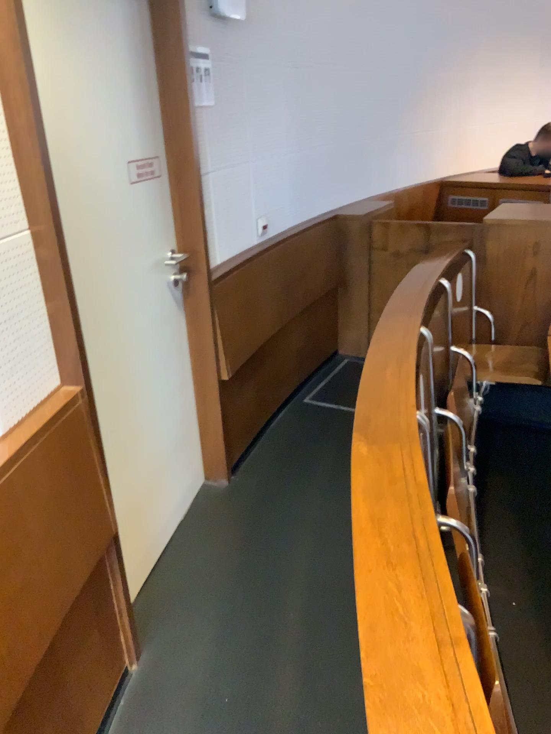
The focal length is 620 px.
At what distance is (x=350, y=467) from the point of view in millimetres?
1307

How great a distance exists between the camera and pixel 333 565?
213cm

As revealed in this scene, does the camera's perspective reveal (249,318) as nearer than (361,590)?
No

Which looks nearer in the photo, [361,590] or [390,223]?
[361,590]

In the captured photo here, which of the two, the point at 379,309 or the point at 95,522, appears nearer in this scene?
the point at 95,522

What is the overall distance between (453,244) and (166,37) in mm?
1866

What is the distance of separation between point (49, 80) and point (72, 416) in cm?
78

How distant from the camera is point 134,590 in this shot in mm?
2031

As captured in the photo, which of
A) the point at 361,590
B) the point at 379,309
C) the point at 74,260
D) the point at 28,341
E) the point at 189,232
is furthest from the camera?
the point at 379,309

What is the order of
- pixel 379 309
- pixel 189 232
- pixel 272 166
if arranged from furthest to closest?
pixel 379 309, pixel 272 166, pixel 189 232

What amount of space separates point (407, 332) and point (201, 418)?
3.21 feet

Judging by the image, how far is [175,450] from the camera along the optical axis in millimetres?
2330

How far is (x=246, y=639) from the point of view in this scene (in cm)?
184

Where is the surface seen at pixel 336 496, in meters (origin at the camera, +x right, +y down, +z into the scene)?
(0.25, 0.56, 2.51)

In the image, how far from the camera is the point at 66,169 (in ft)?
5.03

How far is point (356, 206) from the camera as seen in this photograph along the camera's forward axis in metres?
3.94

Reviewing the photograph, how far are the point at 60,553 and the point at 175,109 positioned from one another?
1413 mm

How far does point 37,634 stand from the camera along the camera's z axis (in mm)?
1226

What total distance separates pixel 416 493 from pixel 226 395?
60.1 inches

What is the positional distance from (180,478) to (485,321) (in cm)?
180

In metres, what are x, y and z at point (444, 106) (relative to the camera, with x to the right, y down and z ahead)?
(1.35, -2.00, 4.88)

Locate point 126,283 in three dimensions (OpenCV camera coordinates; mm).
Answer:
(-458, -233, 1913)

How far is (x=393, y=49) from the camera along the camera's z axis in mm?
4035
